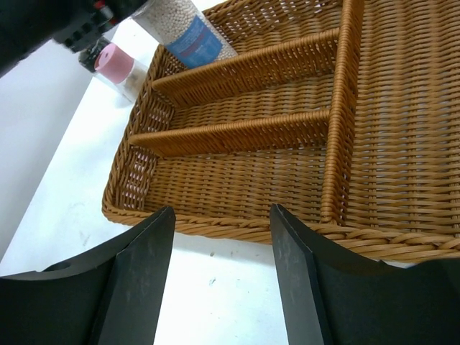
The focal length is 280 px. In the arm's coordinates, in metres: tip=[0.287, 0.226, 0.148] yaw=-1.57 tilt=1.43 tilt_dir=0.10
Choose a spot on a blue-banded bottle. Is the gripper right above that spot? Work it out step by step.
Blue-banded bottle: pixel (188, 36)
Going straight down, the gripper lands at: (305, 258)
Error right in the image: about -0.064 m
Error up in the image: about 0.233 m
Image right, in the arm's axes = (cos(yaw), sin(yaw)) = (cos(-1.57), sin(-1.57)) = (0.001, -1.000)
Image up, in the arm's axes = (-sin(yaw), cos(yaw)) = (1.000, 0.001)
Move = error right * image right + error up * image up = -0.064 * (0.001, -1.000) + 0.233 * (1.000, 0.001) = (0.233, 0.064) m
New position = tip + move = (0.287, 0.226) + (0.233, 0.064) = (0.520, 0.290) m
Length of the move = sqrt(0.233^2 + 0.064^2) = 0.242 m
Lined up (within 0.02 m)? 0.242 >= 0.02, so no
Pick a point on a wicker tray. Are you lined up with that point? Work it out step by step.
Wicker tray: pixel (403, 144)
Going straight down, the gripper lands at: (305, 258)
Error right in the image: about 0.095 m
Error up in the image: about 0.075 m
Image right, in the arm's axes = (cos(yaw), sin(yaw)) = (cos(-1.57), sin(-1.57)) = (0.001, -1.000)
Image up, in the arm's axes = (-sin(yaw), cos(yaw)) = (1.000, 0.001)
Move = error right * image right + error up * image up = 0.095 * (0.001, -1.000) + 0.075 * (1.000, 0.001) = (0.075, -0.095) m
New position = tip + move = (0.287, 0.226) + (0.075, -0.095) = (0.362, 0.131) m
Length of the move = sqrt(0.075^2 + (-0.095)^2) = 0.121 m
Lined up (within 0.02 m)? 0.121 >= 0.02, so no
